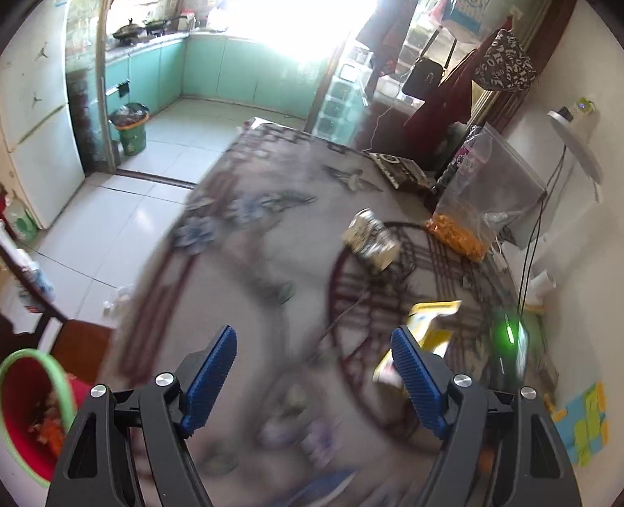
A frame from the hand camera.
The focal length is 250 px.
Of the spot at pixel x=241, y=56 and the spot at pixel x=157, y=228, the one with the larger depth is the spot at pixel x=241, y=56.
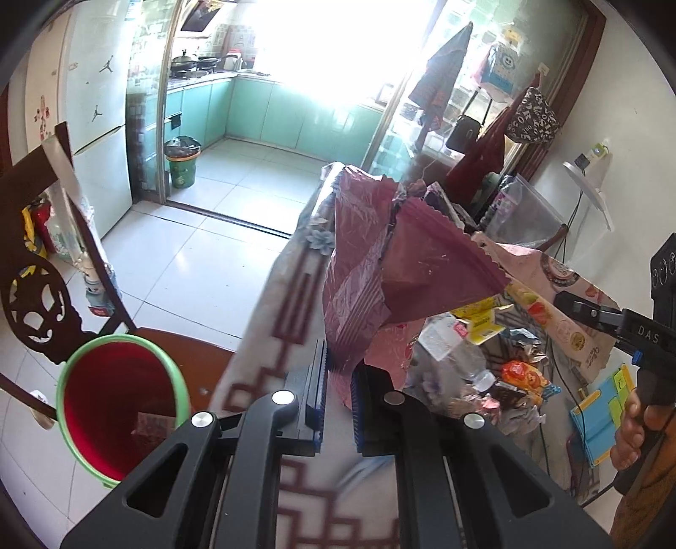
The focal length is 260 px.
Of the spot at pixel x=228, y=117 and the spot at pixel x=519, y=220, the one with the larger depth is the spot at pixel x=228, y=117.
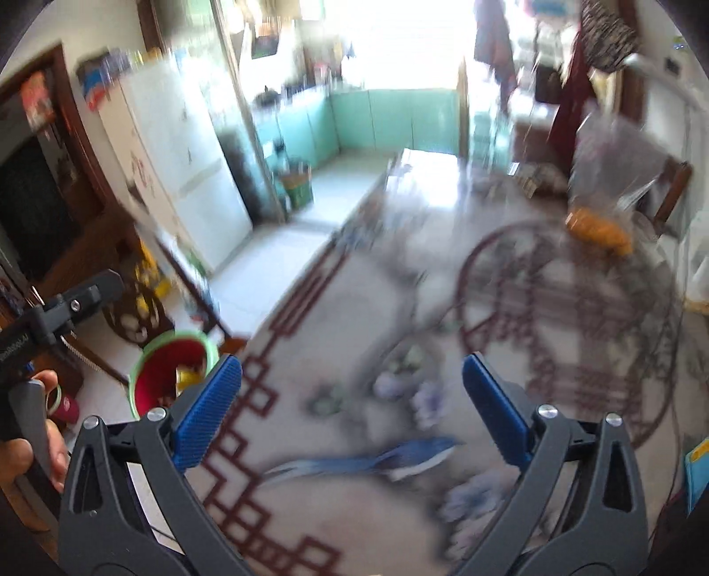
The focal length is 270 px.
Of the spot at pixel x=361, y=171 and the spot at pixel x=365, y=240, the one with the larger depth is the spot at pixel x=361, y=171.
